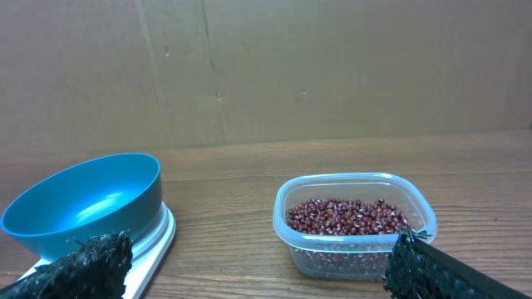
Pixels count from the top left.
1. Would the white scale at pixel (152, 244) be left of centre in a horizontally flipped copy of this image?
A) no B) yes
A
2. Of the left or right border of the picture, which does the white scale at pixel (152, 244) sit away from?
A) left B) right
B
